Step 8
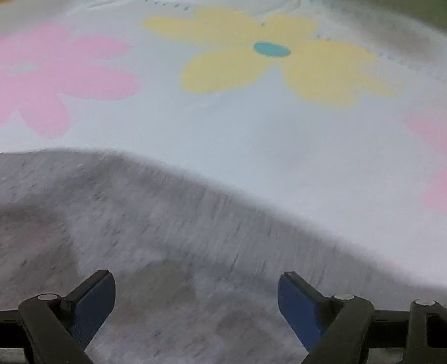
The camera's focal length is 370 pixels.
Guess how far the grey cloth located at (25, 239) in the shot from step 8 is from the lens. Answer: around 24.2cm
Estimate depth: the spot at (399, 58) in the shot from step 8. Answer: around 54.3cm
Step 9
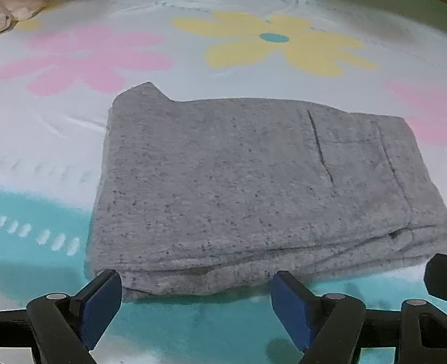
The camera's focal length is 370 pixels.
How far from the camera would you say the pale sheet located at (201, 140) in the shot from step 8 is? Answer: around 36.2cm
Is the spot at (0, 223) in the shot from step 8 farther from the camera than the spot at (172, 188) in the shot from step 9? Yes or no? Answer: no
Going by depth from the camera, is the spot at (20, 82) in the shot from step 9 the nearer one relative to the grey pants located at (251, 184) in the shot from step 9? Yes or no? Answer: no
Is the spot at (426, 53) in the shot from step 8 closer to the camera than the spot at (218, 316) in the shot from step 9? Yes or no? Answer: no
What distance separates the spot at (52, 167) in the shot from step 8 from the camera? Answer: around 28.1cm
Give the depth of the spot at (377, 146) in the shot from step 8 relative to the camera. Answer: around 38.9cm
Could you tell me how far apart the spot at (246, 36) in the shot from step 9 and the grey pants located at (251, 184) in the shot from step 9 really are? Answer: around 38.0cm
